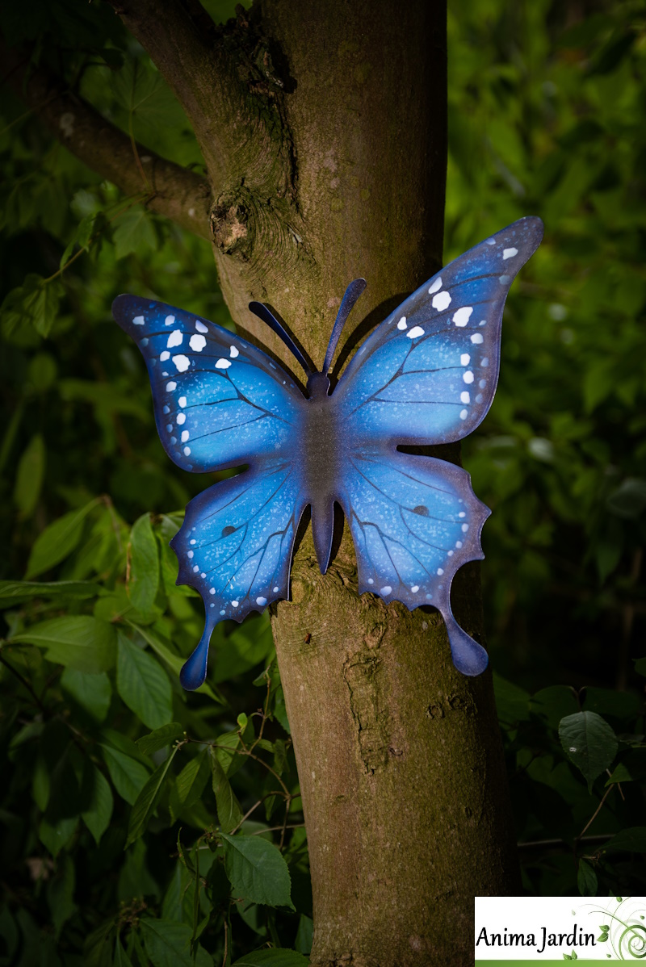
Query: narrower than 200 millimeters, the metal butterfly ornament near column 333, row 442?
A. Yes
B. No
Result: B.
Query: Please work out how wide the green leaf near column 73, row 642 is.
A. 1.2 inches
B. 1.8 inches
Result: B.
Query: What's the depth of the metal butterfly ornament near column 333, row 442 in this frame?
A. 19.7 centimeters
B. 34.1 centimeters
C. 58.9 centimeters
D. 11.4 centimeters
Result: C.
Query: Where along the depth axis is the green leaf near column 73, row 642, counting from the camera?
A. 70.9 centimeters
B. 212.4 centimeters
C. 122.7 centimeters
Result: A.
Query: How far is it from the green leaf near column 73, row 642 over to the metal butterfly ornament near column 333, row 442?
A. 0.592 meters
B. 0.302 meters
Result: B.
